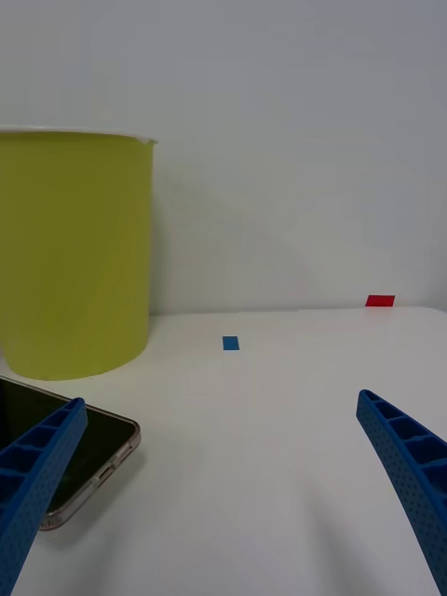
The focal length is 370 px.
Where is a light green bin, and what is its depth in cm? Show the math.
Location: (74, 250)
Edge pixels: (77, 132), (77, 378)
Span in the image = 378 − 132 = 246 px
Actual span ≈ 23.0 cm
Distance from the camera = focal length × actual span / span in the image = 370 × 23.0 / 246 = 34.6 cm
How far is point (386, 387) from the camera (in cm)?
35.3
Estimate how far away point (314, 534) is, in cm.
20.9
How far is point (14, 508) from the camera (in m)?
0.09
